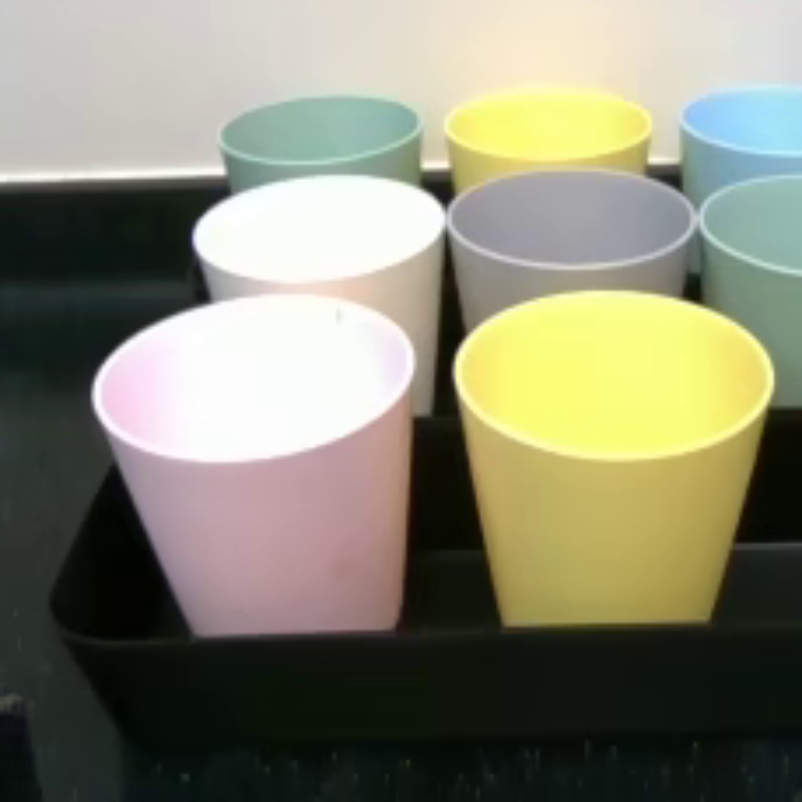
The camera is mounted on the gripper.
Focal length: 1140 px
Q1. right or left: where does the yellow cup seen at (614, 383) have to go to get to the pale pink cup seen at (253, 390)?
A1. left

Q2. Estimate the width of the yellow cup seen at (614, 383): is it below 4 centimeters? True or false?
A2. false

